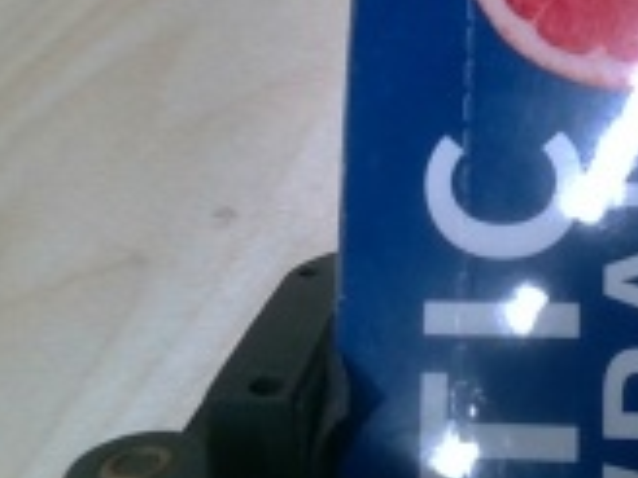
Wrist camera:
what is distance of the spot at (126,169) to the camera
[m]
0.139 metres.
Give the depth of the spot at (317,149) relative to the camera. [m]
0.135 metres.
In terms of distance from the camera, does the spot at (79,347) exceed the spot at (445,157)? True or false?
True.
Compute the depth of the spot at (258,145) in camera coordinates. [m]
0.136 metres.
